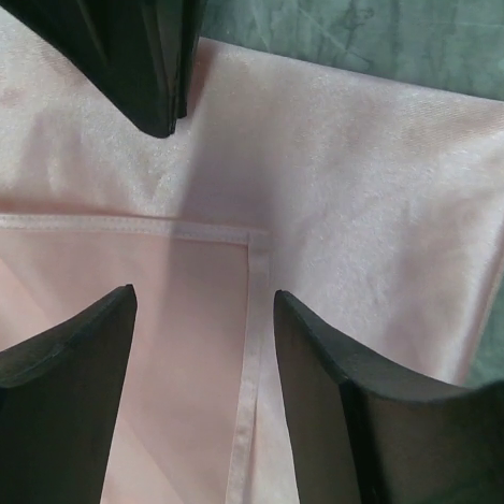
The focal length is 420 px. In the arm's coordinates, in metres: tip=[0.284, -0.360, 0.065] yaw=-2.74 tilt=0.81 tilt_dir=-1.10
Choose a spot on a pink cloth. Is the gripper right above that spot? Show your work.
Pink cloth: at (363, 195)
Spot straight below the gripper: (215, 278)
Gap right in the image ≈ 0.066 m
Gap up in the image ≈ 0.039 m
Image right, in the arm's axes = (cos(yaw), sin(yaw)) = (cos(-2.74), sin(-2.74)) = (-0.920, -0.391)
Image up, in the arm's axes = (-sin(yaw), cos(yaw)) = (0.391, -0.920)
Move = gap right · image right + gap up · image up = 0.066 · (-0.920, -0.391) + 0.039 · (0.391, -0.920) = (-0.045, -0.062) m
Goal = tip + move = (0.284, -0.360) + (-0.045, -0.062) = (0.239, -0.422) m
Distance to move = √((-0.045)² + (-0.062)²) = 0.077 m
Lined up (within 0.02 m)? 0.077 ≥ 0.02, so no
